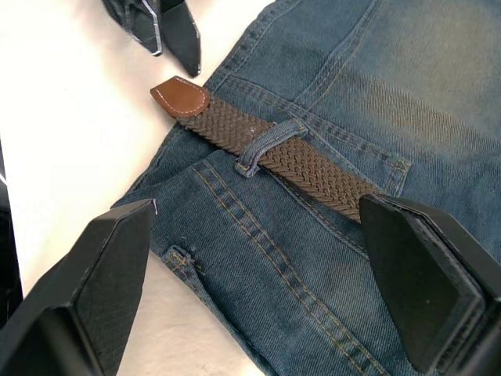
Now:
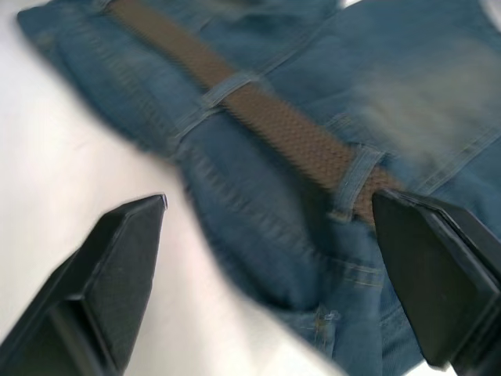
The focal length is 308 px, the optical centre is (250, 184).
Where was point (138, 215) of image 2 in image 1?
on the gripper
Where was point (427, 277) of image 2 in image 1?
on the gripper
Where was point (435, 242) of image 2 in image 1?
on the gripper
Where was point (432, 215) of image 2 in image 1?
on the gripper
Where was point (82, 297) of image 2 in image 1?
on the gripper
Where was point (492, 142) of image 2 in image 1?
out of view
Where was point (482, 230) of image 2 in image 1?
on the gripper
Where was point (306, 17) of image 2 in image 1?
out of view
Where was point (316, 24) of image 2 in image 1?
out of view
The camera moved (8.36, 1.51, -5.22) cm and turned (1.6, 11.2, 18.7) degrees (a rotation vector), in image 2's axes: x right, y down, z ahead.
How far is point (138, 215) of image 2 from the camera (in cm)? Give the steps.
In image 1: it moves with the camera, so can't triangulate
Depth ≈ 7.8 cm
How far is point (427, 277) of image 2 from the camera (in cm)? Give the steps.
In image 1: it moves with the camera, so can't triangulate
Depth ≈ 7.0 cm
